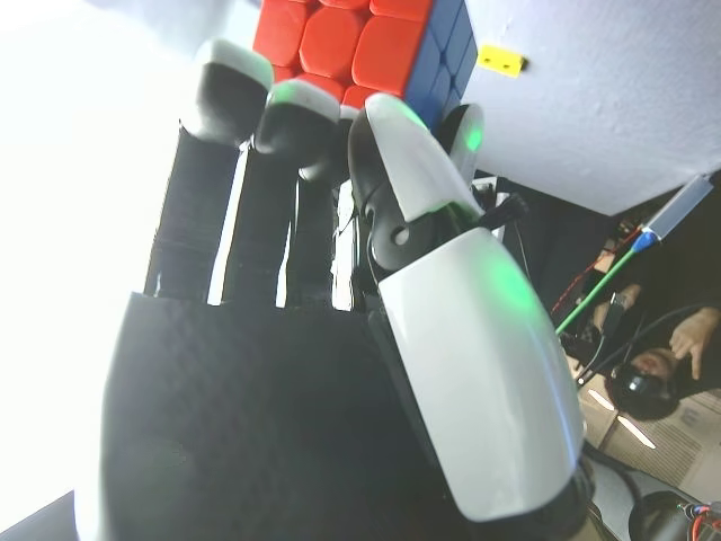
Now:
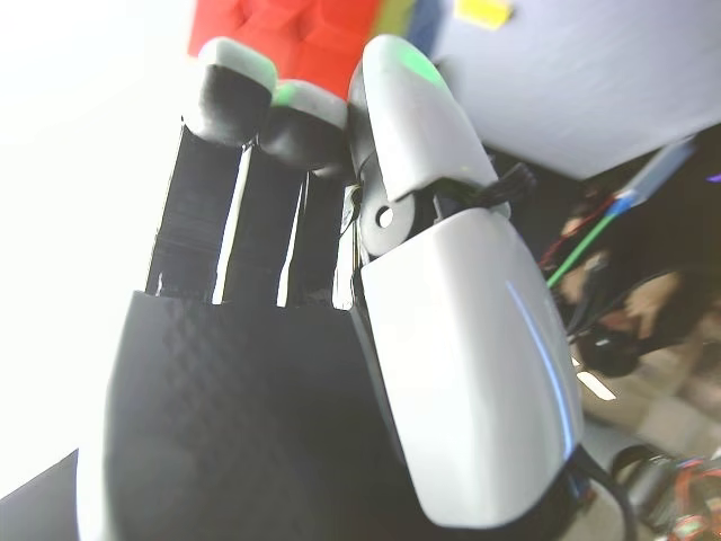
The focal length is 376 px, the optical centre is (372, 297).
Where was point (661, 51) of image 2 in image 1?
[674, 95]
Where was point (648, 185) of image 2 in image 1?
[670, 221]
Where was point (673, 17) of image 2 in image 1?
[681, 64]
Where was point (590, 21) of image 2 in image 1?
[602, 70]
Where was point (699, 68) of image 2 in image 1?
[713, 109]
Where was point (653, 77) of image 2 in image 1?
[669, 118]
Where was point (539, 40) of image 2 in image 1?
[554, 86]
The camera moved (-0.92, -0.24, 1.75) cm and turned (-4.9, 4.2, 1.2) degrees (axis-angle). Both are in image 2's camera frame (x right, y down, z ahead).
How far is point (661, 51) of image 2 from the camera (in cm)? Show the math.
Match in image 1: (674, 95)
Lens distortion: too large to triangulate
Depth ~ 37.5 cm
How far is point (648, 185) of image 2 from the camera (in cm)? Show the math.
Match in image 1: (670, 221)
Lens distortion: too large to triangulate
Depth ~ 51.9 cm
